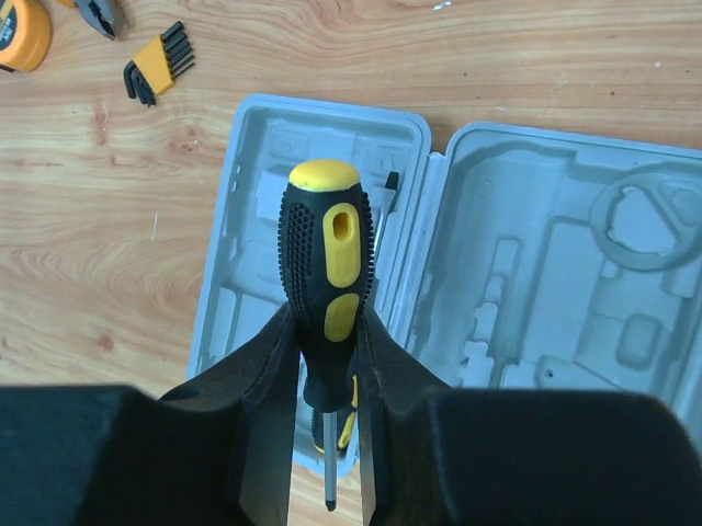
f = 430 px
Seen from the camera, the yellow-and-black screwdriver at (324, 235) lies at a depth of 0.105 m.
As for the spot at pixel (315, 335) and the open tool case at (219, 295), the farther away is the open tool case at (219, 295).
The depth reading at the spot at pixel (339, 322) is 0.122 m.
